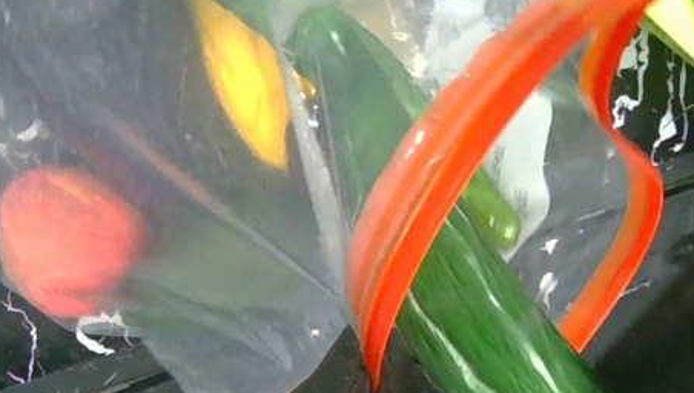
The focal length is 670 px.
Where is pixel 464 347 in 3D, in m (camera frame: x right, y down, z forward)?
(0.020, 0.026, 0.112)

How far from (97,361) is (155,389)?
0.038 metres

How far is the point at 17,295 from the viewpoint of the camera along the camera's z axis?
13.61 inches

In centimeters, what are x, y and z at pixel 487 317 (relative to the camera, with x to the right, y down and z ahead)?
(2.4, 2.1, 11.2)

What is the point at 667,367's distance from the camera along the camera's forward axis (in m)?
0.105

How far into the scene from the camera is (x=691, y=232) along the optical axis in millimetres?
480

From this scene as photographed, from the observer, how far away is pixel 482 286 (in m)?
0.113

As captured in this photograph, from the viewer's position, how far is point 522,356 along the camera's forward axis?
11.2 cm

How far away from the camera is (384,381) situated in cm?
10.8

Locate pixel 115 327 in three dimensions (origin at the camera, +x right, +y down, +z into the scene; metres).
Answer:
(-0.126, 0.072, 0.364)

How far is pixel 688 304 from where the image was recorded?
103 millimetres

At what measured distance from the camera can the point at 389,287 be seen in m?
0.110

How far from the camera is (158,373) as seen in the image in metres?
0.385
